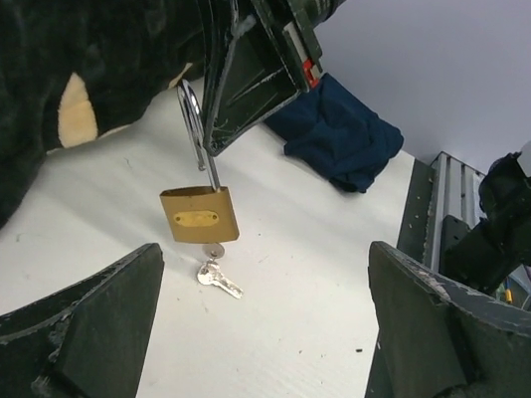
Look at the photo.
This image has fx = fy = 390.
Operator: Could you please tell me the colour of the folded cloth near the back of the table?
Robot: Dark navy blue
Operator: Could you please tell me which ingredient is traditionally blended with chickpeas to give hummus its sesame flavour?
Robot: Tahini
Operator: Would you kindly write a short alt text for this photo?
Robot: A robot gripper holds an open padlock by its shackle above a white table, with a key nearby.
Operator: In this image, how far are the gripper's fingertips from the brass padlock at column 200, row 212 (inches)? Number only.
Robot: 6.4
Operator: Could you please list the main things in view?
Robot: Padlock, key, dark cloth, black grippers, white table, dark plush-looking item
